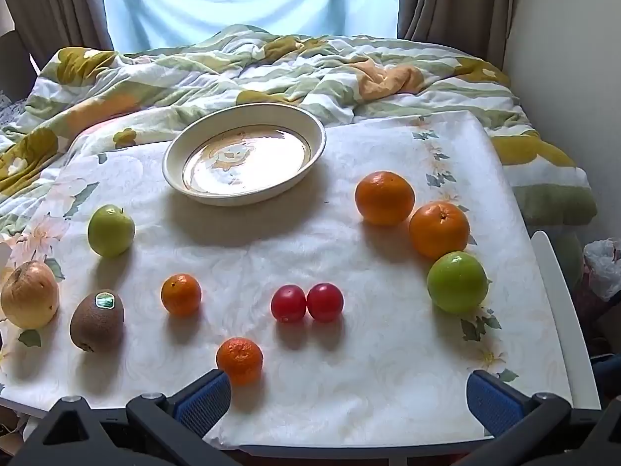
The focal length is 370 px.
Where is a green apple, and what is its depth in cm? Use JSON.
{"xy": [455, 279], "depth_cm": 28.5}
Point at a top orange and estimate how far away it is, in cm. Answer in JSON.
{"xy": [384, 196], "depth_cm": 34.0}
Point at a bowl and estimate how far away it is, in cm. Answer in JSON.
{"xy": [240, 155], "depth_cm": 42.6}
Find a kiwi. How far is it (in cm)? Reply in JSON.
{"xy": [96, 324], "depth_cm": 26.0}
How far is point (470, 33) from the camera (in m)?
1.180
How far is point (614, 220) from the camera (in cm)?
72.0
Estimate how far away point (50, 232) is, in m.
0.366
